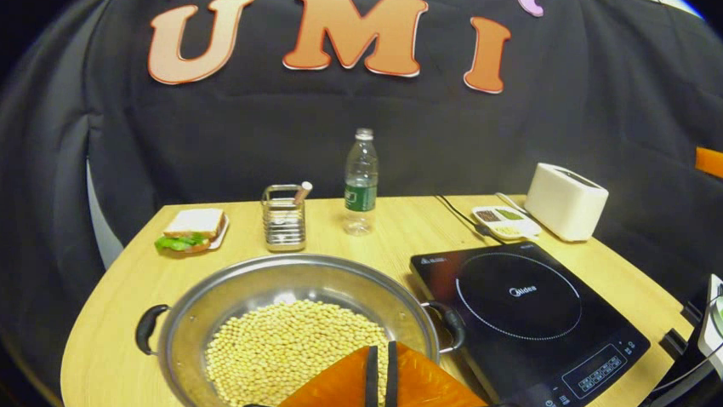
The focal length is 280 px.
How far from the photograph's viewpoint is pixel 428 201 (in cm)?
73.4

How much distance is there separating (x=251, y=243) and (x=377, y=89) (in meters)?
0.534

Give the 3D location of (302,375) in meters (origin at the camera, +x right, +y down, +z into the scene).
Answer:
(-0.064, 0.200, 0.223)

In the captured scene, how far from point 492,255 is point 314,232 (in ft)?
1.140

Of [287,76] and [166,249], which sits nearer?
[166,249]

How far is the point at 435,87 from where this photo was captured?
2.268 ft

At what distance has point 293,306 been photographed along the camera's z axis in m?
0.317

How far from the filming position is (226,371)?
208mm

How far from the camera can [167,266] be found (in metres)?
0.388

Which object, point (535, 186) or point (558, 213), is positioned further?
point (535, 186)

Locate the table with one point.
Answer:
(111,382)

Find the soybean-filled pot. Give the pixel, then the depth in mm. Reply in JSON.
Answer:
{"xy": [295, 327], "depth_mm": 285}

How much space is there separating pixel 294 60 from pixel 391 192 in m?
0.517

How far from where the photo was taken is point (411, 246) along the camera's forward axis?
514 mm

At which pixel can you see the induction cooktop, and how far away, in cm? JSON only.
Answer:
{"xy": [529, 315], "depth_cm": 26.7}

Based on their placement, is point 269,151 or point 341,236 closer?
point 341,236

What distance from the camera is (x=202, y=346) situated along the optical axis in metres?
0.223

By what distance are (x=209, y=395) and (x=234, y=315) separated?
0.127 metres

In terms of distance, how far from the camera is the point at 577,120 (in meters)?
0.720

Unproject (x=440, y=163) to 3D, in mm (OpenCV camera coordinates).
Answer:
(243, -142, 812)
